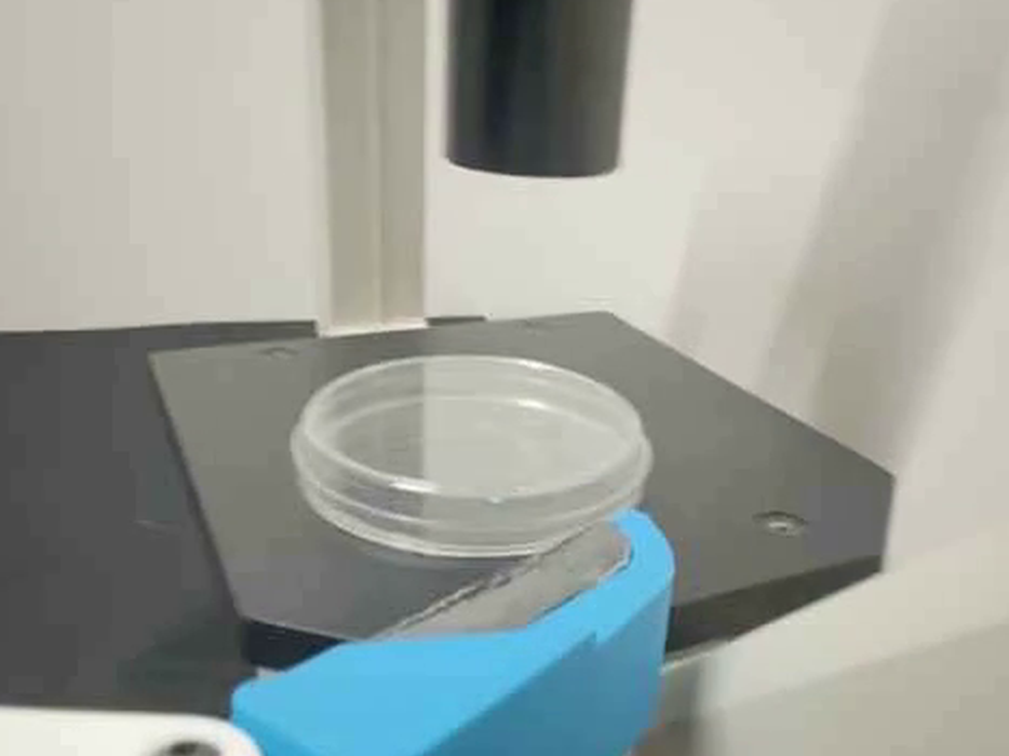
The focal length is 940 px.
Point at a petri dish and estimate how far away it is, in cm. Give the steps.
Position in the image: (428, 454)
Edge pixels: (292, 455), (651, 455)
Apparent span = 651 - 292 = 359 px
Actual span ≈ 9.0 cm
Depth = focal length · actual span / apparent span = 940 · 9.0 / 359 = 23.6 cm
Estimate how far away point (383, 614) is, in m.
0.19
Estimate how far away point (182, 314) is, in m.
0.87
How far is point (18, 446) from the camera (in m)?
0.65
